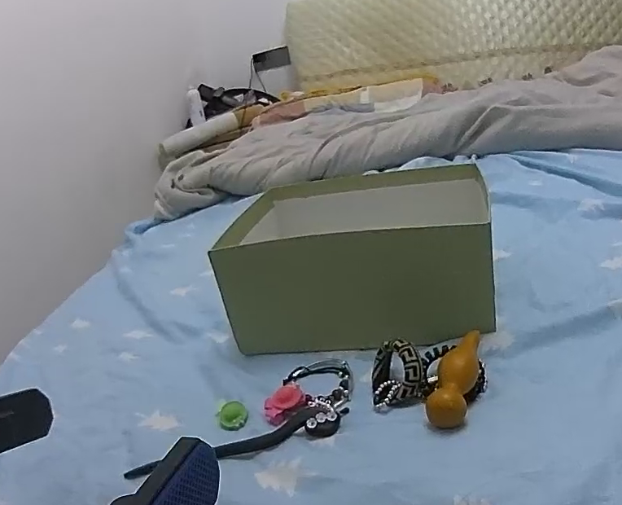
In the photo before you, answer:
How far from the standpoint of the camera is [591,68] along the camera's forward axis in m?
1.26

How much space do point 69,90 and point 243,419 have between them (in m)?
1.38

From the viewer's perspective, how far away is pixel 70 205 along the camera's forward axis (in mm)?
1392

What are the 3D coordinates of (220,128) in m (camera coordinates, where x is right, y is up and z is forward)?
(-0.366, 0.481, 1.897)

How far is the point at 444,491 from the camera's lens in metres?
0.26

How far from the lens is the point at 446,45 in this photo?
6.068 feet

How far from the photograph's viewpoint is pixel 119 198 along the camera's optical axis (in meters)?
1.62

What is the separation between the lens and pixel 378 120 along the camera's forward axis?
40.32 inches

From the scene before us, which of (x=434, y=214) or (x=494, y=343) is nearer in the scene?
(x=494, y=343)

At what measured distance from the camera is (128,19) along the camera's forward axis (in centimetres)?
165.0

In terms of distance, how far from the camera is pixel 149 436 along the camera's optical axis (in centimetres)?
38.6

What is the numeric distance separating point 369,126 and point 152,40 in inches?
49.47

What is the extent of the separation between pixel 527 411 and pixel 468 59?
1835 mm

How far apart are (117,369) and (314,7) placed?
185.5 cm

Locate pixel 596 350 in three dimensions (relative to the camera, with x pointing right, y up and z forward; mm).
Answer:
(221, -75, 340)

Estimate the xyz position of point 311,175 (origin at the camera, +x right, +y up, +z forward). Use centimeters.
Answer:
(-0.2, 15.3, 99.3)

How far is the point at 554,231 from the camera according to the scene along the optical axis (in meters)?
0.55

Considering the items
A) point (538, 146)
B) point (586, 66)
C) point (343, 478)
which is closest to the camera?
point (343, 478)

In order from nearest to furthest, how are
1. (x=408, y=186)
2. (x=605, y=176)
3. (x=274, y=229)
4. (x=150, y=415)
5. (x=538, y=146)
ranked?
1. (x=150, y=415)
2. (x=408, y=186)
3. (x=274, y=229)
4. (x=605, y=176)
5. (x=538, y=146)

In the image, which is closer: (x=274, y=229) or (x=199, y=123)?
(x=274, y=229)

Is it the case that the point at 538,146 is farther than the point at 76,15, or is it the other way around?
the point at 76,15

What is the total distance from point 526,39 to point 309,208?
1.64 meters

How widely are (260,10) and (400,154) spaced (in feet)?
4.89
